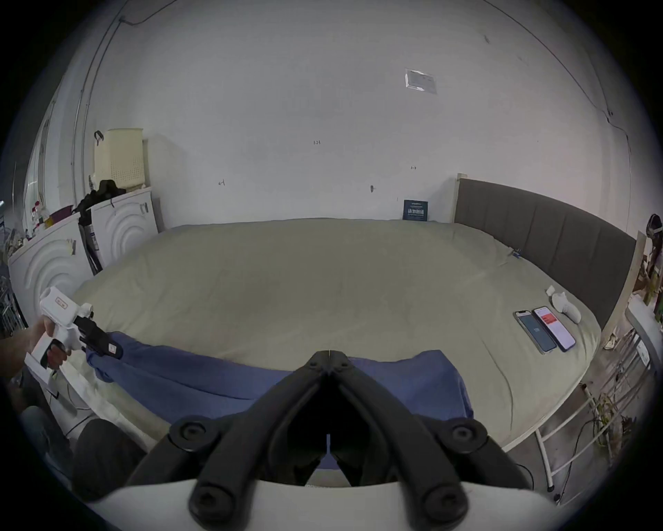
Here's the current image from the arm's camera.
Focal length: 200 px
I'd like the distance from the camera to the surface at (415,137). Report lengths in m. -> 1.001 m
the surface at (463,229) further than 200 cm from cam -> No
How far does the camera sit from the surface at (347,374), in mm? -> 80 mm
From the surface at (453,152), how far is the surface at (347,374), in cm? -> 149.8 cm
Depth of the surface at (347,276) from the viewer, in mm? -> 521 mm
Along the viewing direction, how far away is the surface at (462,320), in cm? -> 35.1 cm
